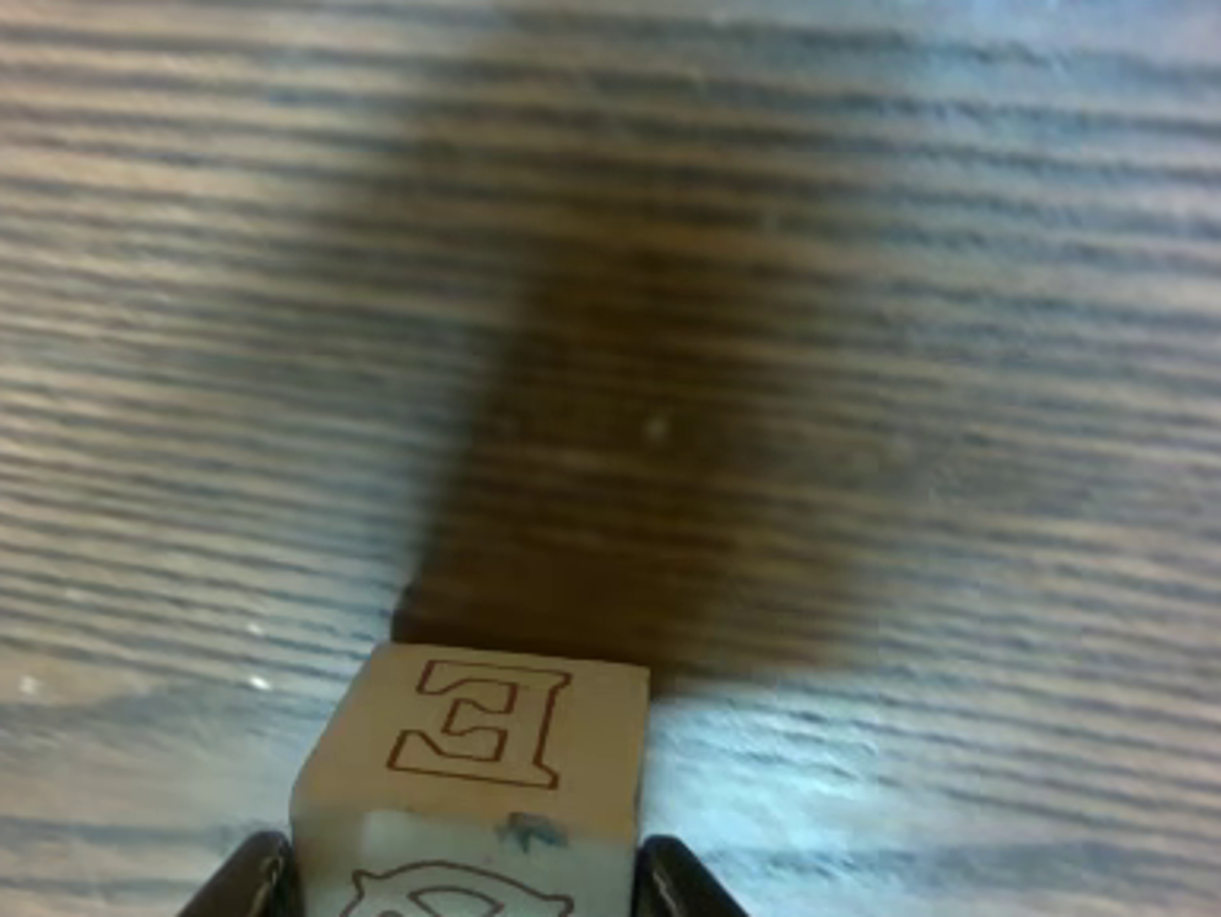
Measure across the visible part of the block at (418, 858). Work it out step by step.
Physical span ≈ 2.9 cm
Edges: (295, 849), (630, 874)
Span in the image = √((630 - 295)² + (874 - 849)²) = 336 px
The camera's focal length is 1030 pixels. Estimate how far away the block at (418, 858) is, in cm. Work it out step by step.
Depth = focal length · physical span / span in the image = 1030 · 2.9 / 336 = 8.9 cm
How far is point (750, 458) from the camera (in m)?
0.10
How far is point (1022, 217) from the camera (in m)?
0.09
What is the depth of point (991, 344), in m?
0.10
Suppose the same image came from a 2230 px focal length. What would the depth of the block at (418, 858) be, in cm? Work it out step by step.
Depth = focal length · physical span / span in the image = 2230 · 2.9 / 336 = 19.2 cm
